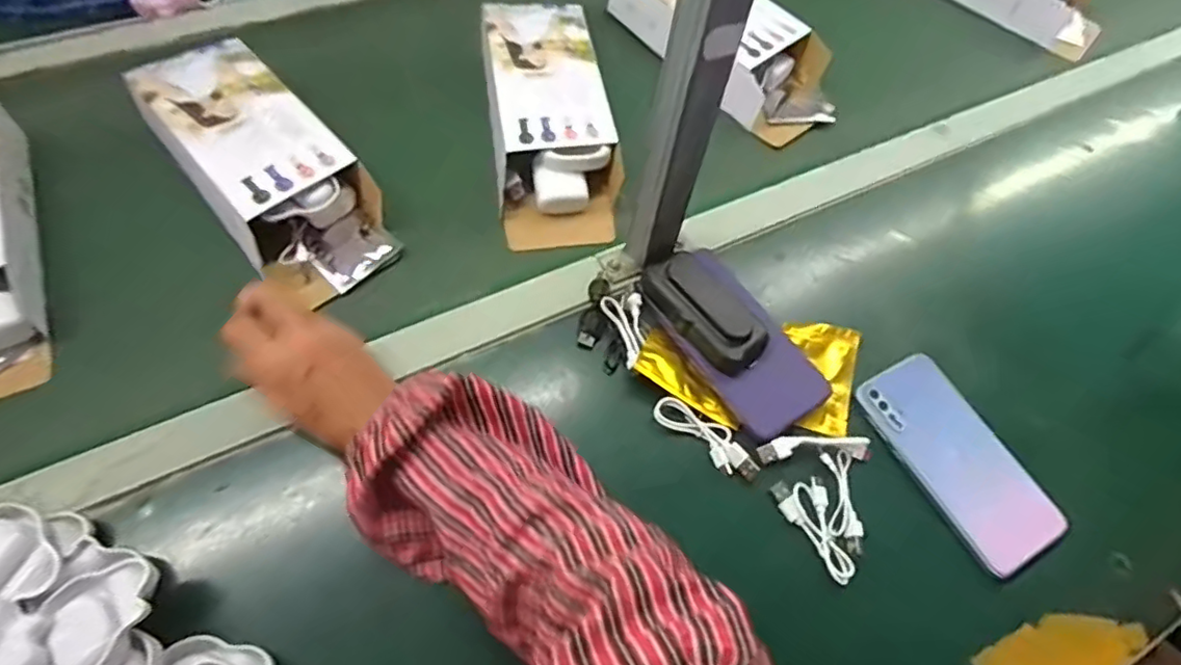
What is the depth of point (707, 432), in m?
0.461
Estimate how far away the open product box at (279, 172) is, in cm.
53.8
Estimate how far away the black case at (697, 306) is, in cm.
49.6
